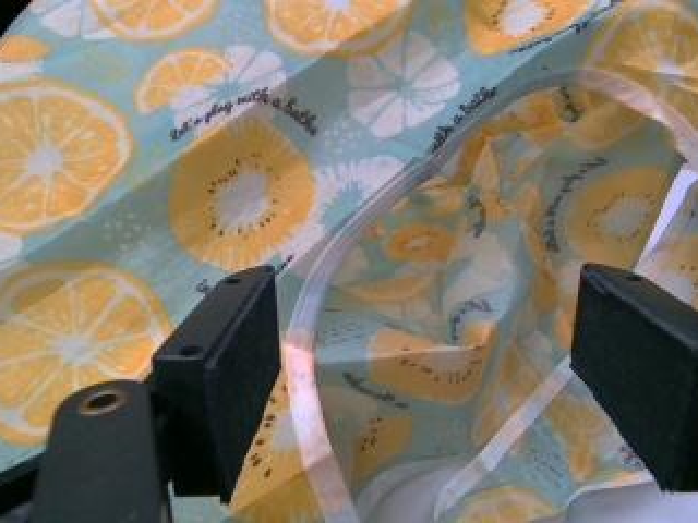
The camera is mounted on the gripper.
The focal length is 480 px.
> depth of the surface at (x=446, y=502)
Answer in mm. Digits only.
174
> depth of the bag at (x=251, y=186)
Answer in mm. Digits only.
156
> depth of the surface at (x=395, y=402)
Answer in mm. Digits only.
162
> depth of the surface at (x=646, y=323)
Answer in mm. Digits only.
74
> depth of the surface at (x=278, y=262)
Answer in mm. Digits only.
145
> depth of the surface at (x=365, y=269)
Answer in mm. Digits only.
191
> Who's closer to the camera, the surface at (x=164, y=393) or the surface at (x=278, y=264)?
surface at (x=164, y=393)
